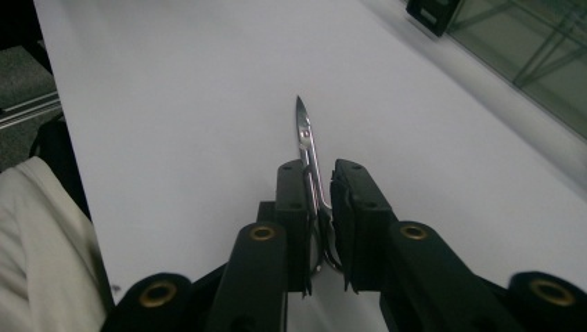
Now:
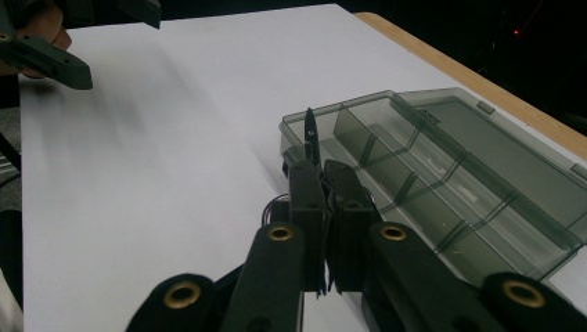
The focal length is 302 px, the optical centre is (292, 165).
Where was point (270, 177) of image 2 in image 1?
[387, 26]
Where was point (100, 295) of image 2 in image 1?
[187, 191]
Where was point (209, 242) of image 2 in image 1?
[325, 114]
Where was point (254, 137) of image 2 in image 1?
out of view
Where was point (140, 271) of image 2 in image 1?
[235, 157]
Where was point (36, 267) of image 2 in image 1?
[93, 160]
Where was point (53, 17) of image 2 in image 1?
out of view
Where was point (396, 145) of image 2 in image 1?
out of view
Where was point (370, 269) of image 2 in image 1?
on the gripper
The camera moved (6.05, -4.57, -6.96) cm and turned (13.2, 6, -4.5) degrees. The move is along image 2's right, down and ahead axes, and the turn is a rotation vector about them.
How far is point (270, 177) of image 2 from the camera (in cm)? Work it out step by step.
In image 1: (387, 26)
Lens distortion: small
Corrected for the turn = (387, 26) rotated by (-13.2, -6, 4.5) degrees = (355, 112)
Shift in x = 355 - 270 = 85 px
Pixels from centre = 355 - 292 = 63 px
Depth = (focal length * move right - pixels from centre * move ahead) / shift = (302 * 6.05 - 63 * (-6.96)) / 85 = (1827.1 - (-438.48)) / 85 = 2265.58 / 85 = 26.7 cm
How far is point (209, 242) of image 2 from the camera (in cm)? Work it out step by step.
In image 1: (325, 114)
Lens distortion: small
Corrected for the turn = (325, 114) rotated by (-13.2, -6, 4.5) degrees = (294, 186)
Shift in x = 294 - 209 = 85 px
Pixels from centre = 294 - 292 = 2 px
Depth = (focal length * move right - pixels from centre * move ahead) / shift = (302 * 6.05 - 2 * (-6.96)) / 85 = (1827.1 - (-13.92)) / 85 = 1841.02 / 85 = 21.7 cm
